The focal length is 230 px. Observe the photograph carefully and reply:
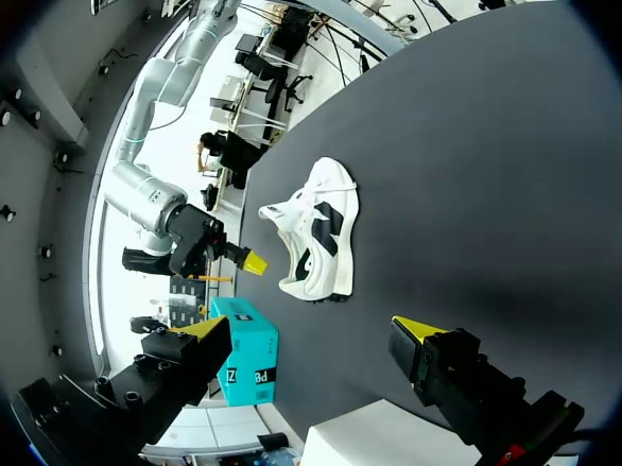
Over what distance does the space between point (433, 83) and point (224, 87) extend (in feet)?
13.423

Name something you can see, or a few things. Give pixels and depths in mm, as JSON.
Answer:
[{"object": "sneaker", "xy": [318, 230], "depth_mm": 379}]

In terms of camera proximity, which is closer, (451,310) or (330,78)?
(451,310)

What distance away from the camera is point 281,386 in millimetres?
562

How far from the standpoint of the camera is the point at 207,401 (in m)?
2.401

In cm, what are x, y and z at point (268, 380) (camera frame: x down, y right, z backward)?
(46.7, -13.6, -59.0)

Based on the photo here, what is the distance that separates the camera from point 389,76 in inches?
14.66

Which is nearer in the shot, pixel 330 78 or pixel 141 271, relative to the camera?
pixel 141 271

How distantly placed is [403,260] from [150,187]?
1.449 ft

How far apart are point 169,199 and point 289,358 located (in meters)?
0.497

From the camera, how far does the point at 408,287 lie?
0.297 m

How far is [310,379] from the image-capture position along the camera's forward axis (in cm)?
45.3

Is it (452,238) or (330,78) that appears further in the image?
(330,78)

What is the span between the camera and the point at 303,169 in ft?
2.094

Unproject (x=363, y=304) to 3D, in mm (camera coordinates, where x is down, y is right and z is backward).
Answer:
(123, 91, -366)

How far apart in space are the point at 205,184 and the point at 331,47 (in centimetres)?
274.6

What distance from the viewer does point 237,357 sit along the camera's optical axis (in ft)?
1.788

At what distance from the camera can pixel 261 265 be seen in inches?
14.55
